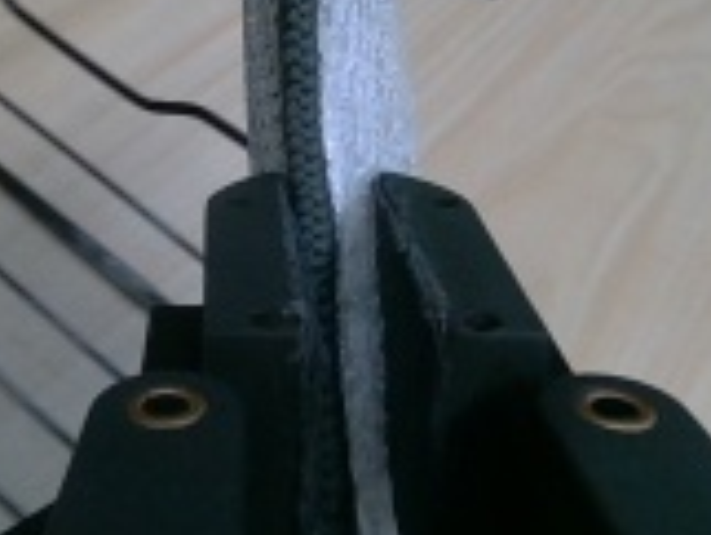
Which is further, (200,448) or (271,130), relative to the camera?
(271,130)

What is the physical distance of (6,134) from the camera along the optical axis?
269 mm

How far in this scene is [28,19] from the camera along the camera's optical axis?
0.958 feet

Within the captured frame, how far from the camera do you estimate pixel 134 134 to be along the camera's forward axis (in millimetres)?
282

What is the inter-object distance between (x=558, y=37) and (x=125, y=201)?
0.594ft

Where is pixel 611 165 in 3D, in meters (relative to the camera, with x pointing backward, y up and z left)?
(-0.331, 0.035, -0.085)

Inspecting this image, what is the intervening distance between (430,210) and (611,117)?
262mm

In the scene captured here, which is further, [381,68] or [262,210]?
[381,68]

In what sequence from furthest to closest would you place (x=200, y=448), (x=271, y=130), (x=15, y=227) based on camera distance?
(x=15, y=227)
(x=271, y=130)
(x=200, y=448)

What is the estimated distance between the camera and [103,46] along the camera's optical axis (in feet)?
0.975

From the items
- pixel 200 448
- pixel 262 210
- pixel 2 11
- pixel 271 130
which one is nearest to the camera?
pixel 200 448

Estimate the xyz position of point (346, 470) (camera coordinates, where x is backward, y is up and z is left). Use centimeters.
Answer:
(-9.1, -1.9, 0.1)

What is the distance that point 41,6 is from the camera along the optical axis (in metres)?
0.299

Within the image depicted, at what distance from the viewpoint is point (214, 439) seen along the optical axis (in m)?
0.069

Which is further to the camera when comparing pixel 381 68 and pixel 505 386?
pixel 381 68

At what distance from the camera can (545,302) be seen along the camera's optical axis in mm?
292

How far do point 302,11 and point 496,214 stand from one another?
0.631 ft

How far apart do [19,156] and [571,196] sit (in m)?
0.174

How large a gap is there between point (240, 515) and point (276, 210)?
0.137ft

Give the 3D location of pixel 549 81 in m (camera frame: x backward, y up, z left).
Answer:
(-0.346, 0.066, -0.068)

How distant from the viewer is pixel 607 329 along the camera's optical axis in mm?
293

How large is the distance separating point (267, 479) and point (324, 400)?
14 millimetres

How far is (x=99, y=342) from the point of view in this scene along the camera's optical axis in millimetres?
243
